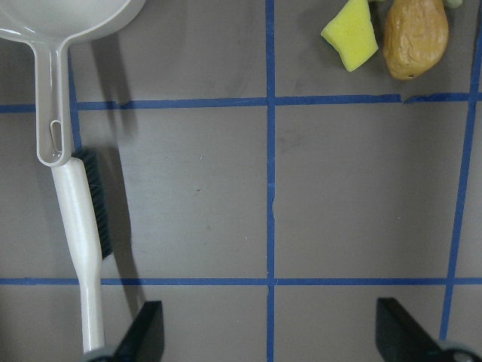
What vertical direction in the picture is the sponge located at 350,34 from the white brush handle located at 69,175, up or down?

up

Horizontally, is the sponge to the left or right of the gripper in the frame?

right

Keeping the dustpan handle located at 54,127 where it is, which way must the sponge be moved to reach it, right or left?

left

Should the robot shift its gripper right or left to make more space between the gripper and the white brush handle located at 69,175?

right

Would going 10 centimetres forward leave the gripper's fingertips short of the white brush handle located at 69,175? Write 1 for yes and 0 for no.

1

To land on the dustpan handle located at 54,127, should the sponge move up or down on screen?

down

